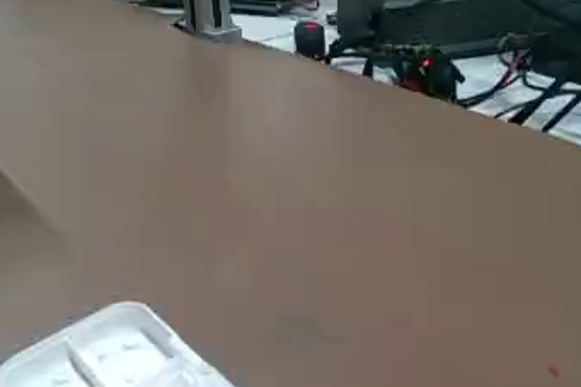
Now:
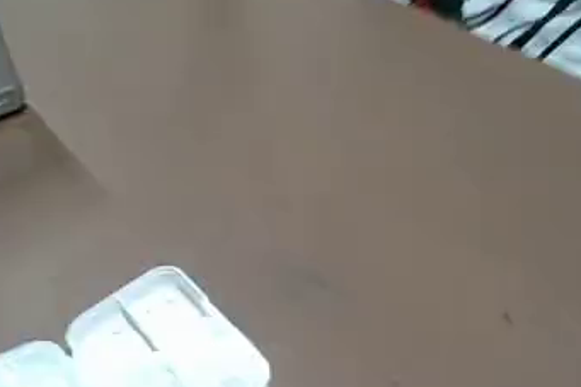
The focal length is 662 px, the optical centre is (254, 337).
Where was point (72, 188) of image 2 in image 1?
[26, 235]
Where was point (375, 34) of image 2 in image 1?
[367, 109]
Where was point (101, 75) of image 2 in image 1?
[73, 137]
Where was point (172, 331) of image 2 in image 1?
[131, 376]
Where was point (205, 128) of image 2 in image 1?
[184, 183]
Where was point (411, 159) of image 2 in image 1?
[416, 214]
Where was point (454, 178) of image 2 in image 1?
[467, 231]
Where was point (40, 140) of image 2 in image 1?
out of view
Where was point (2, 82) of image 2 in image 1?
out of view
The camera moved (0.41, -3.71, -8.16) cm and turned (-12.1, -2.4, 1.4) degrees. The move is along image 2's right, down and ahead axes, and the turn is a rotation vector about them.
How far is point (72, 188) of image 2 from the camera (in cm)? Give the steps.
In image 1: (26, 235)
Lens distortion: small
Corrected for the turn = (26, 235) rotated by (12.1, 2.4, -1.4) degrees = (41, 93)
Parallax in y = 93 - 188 = -95 px
Pixels from centre = 93 - 337 = -244 px
Depth = (focal length * move down - pixels from centre * move ahead) / parallax = (662 * (-3.71) - (-244) * (-8.16)) / (-95) = (-2456.02 - 1991.04) / (-95) = -4447.06 / (-95) = 46.8 cm
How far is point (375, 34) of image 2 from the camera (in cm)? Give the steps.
In image 1: (367, 109)
Lens distortion: small
Corrected for the turn = (367, 109) rotated by (12.1, 2.4, -1.4) degrees = (401, -69)
Parallax in y = -69 - 34 = -103 px
Pixels from centre = -69 - 337 = -406 px
Depth = (focal length * move down - pixels from centre * move ahead) / parallax = (662 * (-3.71) - (-406) * (-8.16)) / (-103) = (-2456.02 - 3312.96) / (-103) = -5768.98 / (-103) = 56.0 cm
